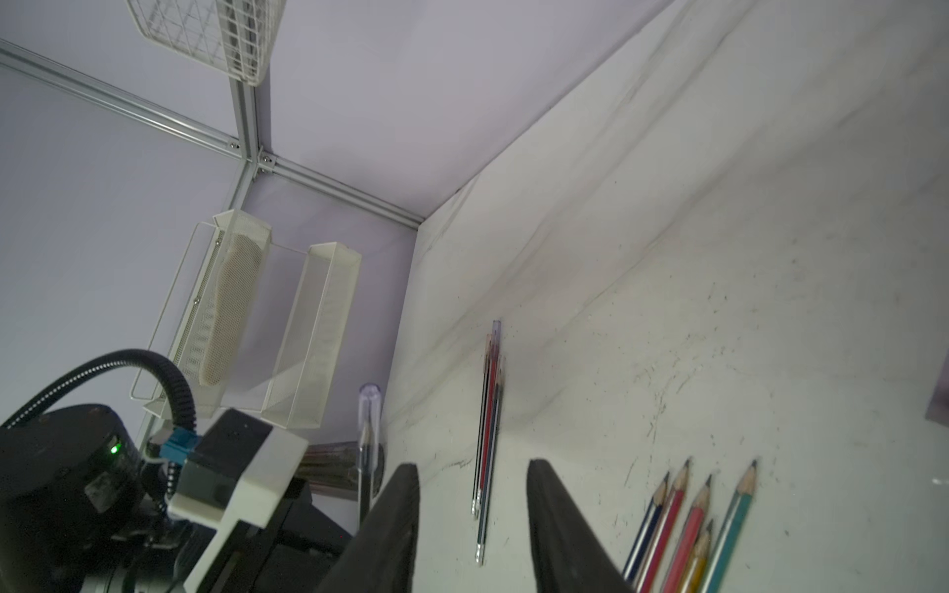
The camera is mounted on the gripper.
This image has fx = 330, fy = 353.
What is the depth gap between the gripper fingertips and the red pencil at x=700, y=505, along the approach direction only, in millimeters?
About 58 mm.
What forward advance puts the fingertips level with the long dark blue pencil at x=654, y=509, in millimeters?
Close to 69 mm.
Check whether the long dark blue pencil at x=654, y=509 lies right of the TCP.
yep
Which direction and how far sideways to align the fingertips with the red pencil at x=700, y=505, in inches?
5.2 in right, roughly.
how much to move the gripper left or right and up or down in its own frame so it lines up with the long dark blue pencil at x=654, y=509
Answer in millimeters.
Go 117 mm right and 123 mm down.
